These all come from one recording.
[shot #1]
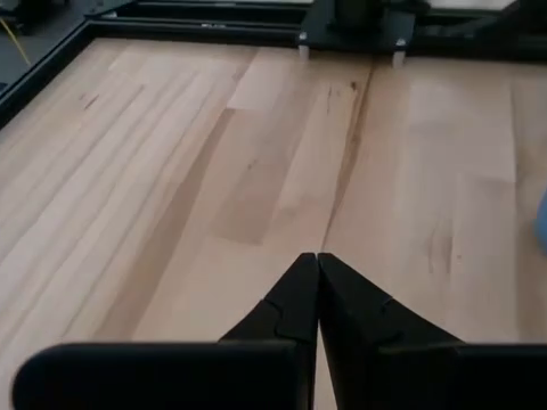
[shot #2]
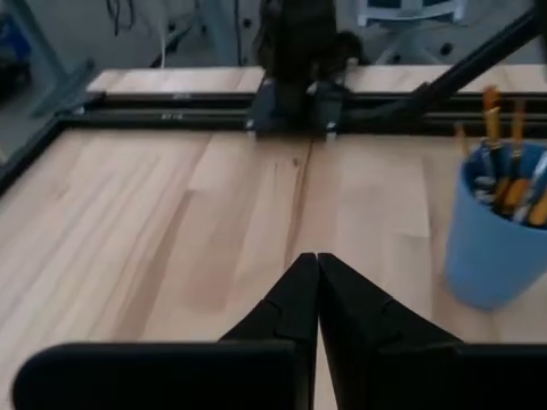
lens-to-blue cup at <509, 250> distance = 9in.
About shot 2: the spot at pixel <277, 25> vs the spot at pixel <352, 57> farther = The spot at pixel <352, 57>.
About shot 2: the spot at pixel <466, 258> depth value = 11in.
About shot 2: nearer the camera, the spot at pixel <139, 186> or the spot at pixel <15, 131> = The spot at pixel <139, 186>.
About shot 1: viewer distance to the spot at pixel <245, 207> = 12in.
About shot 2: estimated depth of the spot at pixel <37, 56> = 96in.
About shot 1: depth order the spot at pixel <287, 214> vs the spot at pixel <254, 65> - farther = The spot at pixel <254, 65>.
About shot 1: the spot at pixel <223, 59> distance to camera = 18in.
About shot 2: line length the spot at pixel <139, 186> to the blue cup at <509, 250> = 16in.
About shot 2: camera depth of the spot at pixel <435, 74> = 22in.
